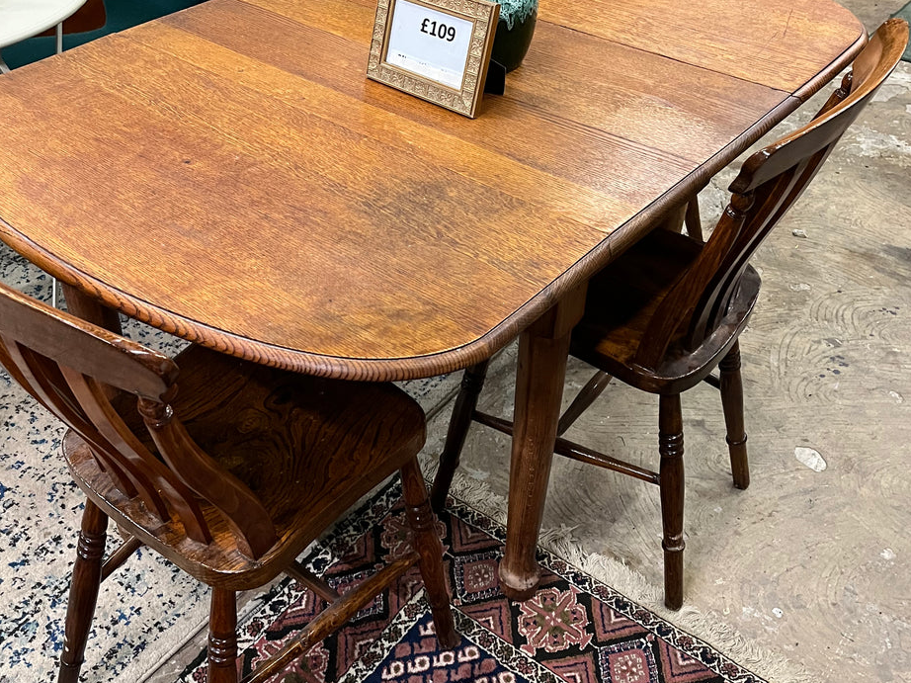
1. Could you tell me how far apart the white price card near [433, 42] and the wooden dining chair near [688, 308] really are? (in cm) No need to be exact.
51
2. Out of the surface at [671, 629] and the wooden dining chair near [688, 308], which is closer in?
wooden dining chair near [688, 308]
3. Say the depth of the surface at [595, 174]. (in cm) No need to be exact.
179
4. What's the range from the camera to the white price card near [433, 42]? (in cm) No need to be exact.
193
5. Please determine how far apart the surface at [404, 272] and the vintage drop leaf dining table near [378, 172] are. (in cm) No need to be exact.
23
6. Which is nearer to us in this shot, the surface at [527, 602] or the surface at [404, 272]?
surface at [404, 272]
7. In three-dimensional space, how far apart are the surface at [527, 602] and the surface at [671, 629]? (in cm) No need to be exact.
23
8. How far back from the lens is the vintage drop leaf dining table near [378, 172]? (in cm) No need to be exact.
181
